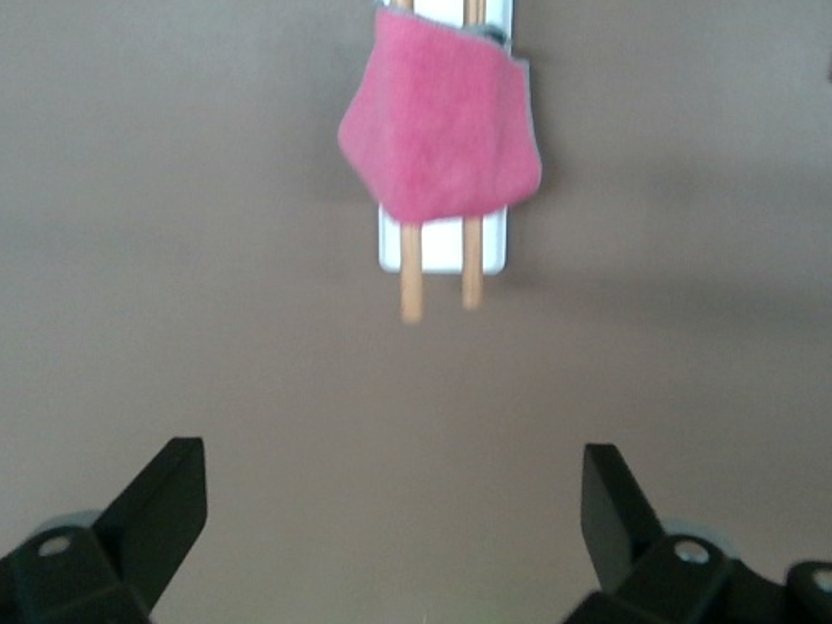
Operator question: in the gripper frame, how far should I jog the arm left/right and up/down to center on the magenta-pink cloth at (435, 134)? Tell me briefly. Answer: Move 1.0 centimeters right and 10.5 centimeters up.
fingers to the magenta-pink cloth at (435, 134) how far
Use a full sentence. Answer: Measured from the fingertips, the magenta-pink cloth at (435, 134) is 27.0 centimeters away.
